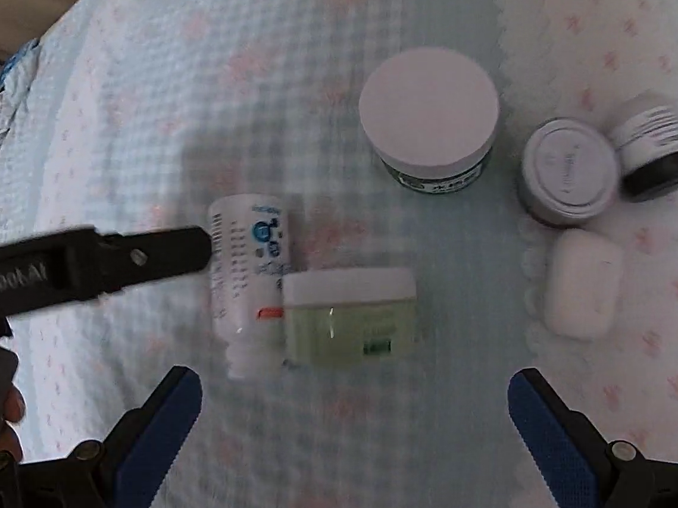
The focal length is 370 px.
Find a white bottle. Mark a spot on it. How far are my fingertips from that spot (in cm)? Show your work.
Where the fingertips would meet: at (355, 369), depth ≈ 12.9 cm
White bottle: at (247, 225), depth ≈ 19.6 cm
Ahead = object depth − fingertip depth = 19.6 − 12.9 = 6.7 cm
Right of the fingertips ≈ -5.9 cm
Down from the fingertips ≈ -6.0 cm
Straight-line distance = √(ahead² + right² + down²) = √(6.7² + (-5.9)² + (-6.0)²) = 10.8 cm
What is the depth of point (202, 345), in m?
0.247
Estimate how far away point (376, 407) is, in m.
0.203
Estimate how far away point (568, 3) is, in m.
0.175
